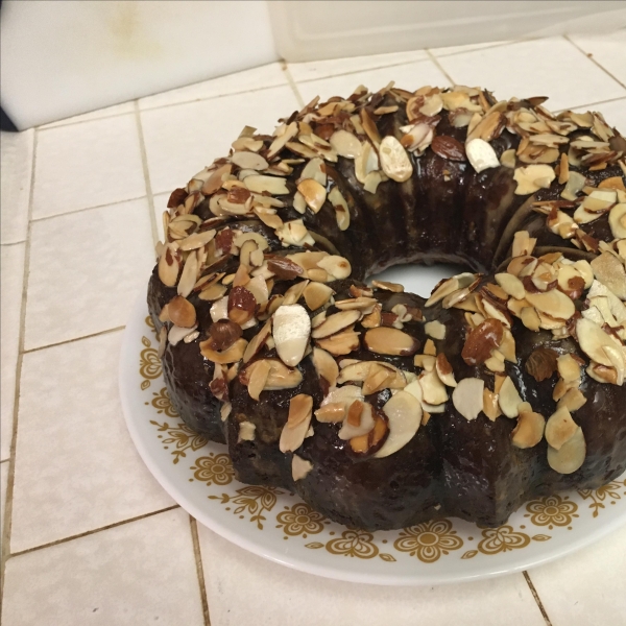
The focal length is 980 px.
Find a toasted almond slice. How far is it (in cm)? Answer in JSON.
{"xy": [401, 422], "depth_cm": 33.5}
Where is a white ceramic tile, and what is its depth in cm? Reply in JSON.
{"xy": [76, 446], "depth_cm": 42.4}
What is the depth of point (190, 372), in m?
0.366
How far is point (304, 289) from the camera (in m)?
0.361
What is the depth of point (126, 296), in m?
0.503
